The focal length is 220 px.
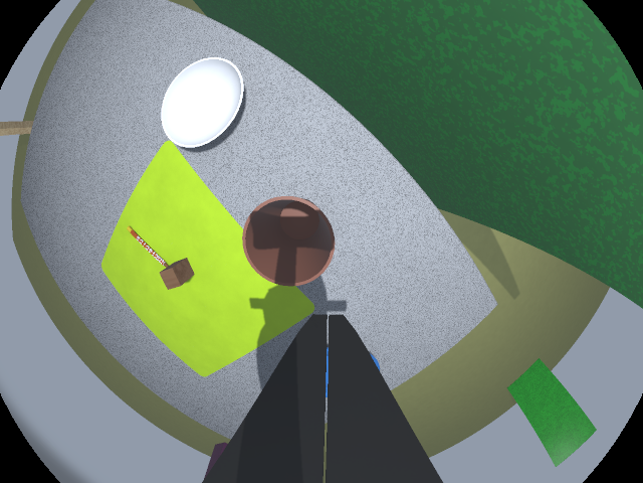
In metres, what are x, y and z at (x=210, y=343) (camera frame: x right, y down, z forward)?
(-0.219, 0.201, 0.366)

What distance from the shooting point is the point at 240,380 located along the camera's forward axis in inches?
15.68

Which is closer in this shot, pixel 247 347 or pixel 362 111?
pixel 247 347

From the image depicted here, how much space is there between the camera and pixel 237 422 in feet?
1.53

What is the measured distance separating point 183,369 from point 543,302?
2571mm

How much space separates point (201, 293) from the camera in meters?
0.33

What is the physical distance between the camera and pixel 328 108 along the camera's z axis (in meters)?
0.25

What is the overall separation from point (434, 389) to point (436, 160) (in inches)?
78.38

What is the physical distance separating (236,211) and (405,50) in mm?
370

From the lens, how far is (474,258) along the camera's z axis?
1137 mm

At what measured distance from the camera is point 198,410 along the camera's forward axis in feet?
1.52

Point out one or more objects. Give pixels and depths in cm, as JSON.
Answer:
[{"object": "pencil", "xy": [147, 247], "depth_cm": 30.2}, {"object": "bowl", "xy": [202, 102], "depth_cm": 24.1}, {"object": "block", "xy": [177, 274], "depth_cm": 28.0}, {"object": "cup", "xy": [288, 240], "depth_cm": 28.6}]

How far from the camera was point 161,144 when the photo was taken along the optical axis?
26.1cm

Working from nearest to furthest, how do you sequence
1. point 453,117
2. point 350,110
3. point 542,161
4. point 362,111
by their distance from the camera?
1. point 542,161
2. point 453,117
3. point 362,111
4. point 350,110

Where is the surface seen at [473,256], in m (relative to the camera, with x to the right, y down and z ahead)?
(0.933, 0.089, 1.133)

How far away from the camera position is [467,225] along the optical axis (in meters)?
1.08

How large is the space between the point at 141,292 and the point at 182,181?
25.8 centimetres
